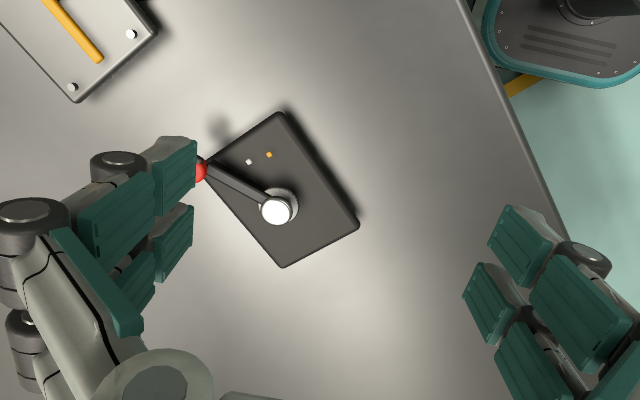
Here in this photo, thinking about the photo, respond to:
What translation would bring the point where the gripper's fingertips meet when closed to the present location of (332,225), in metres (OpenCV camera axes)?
(0.006, 0.021, 0.283)

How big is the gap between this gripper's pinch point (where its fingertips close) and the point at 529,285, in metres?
0.071

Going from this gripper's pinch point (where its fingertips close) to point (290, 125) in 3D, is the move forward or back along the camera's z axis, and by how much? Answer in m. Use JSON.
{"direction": "forward", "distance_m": 0.236}

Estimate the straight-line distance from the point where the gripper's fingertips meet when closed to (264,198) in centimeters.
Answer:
26.0

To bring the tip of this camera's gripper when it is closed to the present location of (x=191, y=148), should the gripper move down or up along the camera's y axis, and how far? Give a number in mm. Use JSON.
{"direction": "up", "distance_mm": 29}

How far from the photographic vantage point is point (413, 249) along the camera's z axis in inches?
18.38

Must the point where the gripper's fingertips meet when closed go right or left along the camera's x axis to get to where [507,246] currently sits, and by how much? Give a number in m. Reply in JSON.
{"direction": "right", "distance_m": 0.061}

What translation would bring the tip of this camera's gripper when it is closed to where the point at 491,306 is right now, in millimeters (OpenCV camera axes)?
(57, 31, -11)

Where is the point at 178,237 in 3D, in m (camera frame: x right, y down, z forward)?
(-0.054, 0.014, 0.137)

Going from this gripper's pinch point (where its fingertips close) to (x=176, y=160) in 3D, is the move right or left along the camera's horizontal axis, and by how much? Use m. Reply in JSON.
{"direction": "left", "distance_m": 0.056}

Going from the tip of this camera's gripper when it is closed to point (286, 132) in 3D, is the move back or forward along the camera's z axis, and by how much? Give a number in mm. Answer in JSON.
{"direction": "forward", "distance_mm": 235}

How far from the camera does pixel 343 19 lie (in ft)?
1.161

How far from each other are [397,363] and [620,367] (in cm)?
54.2

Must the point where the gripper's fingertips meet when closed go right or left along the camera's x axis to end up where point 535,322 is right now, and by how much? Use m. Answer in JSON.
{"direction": "right", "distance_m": 0.064}

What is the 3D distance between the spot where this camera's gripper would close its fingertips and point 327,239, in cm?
29.4

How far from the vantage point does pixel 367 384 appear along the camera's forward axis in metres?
0.586

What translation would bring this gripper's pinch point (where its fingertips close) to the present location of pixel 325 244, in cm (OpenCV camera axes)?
(-0.2, 4.5, 29.6)

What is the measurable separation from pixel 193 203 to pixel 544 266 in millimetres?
408

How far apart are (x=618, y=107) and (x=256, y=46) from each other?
133.2 cm

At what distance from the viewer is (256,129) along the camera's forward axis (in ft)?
1.266
